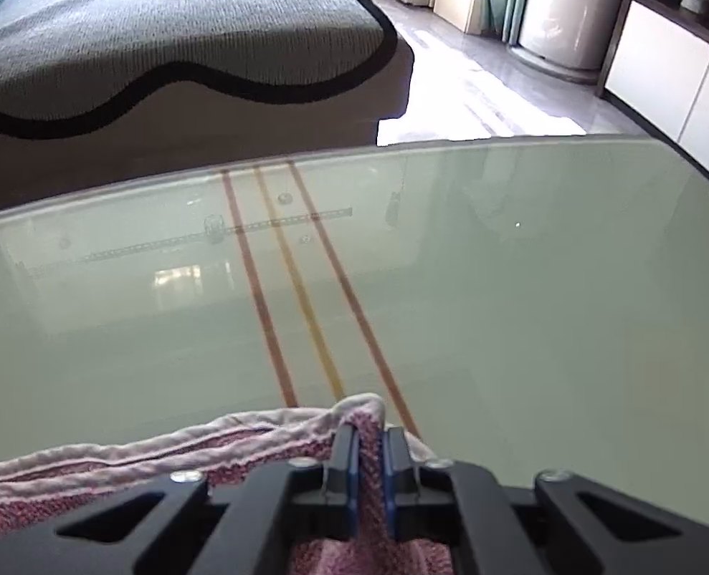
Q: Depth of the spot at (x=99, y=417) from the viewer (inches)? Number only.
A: 7.2
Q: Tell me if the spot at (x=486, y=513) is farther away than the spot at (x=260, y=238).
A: No.
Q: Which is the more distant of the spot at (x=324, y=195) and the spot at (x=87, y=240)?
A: spot at (x=324, y=195)
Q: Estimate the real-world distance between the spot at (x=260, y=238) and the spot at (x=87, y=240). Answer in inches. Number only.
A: 3.7
